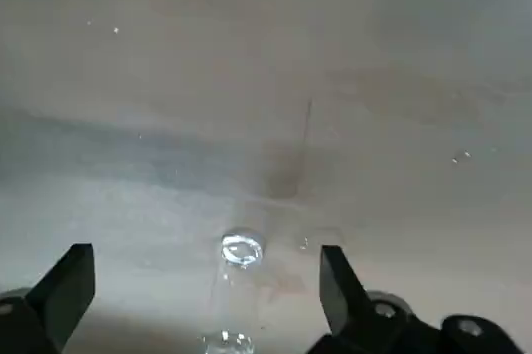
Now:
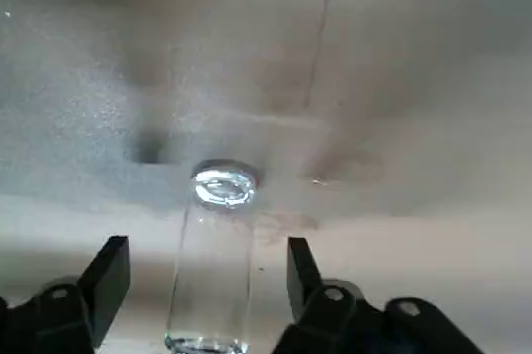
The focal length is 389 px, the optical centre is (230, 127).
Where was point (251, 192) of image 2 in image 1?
[260, 254]
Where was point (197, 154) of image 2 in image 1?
[226, 225]
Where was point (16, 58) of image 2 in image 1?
[131, 159]
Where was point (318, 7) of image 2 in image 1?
[300, 142]
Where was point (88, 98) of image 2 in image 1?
[165, 185]
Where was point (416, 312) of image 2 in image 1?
on the gripper
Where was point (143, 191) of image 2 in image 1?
[184, 254]
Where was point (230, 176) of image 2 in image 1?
[246, 240]
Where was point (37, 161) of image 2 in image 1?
[117, 226]
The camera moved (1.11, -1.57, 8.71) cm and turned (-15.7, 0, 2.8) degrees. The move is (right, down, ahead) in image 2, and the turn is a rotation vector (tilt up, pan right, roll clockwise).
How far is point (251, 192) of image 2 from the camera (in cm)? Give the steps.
Same point in image 1: (260, 254)
Lens distortion: small
Corrected for the turn = (260, 254) rotated by (15.7, 0, -2.8) degrees = (262, 142)
Parallax in y = 142 - 192 = -50 px
Pixels from centre = 142 - 127 = 15 px
Depth = (focal length * move down - pixels from centre * move ahead) / parallax = (389 * (-1.57) - 15 * 8.71) / (-50) = (-610.73 - 130.65) / (-50) = -741.38 / (-50) = 14.8 cm
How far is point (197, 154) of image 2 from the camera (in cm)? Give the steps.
Same point in image 1: (226, 225)
Lens distortion: small
Corrected for the turn = (226, 225) rotated by (15.7, 0, -2.8) degrees = (228, 117)
Parallax in y = 117 - 154 = -37 px
Pixels from centre = 117 - 127 = -10 px
Depth = (focal length * move down - pixels from centre * move ahead) / parallax = (389 * (-1.57) - (-10) * 8.71) / (-37) = (-610.73 - (-87.1)) / (-37) = -523.63 / (-37) = 14.2 cm
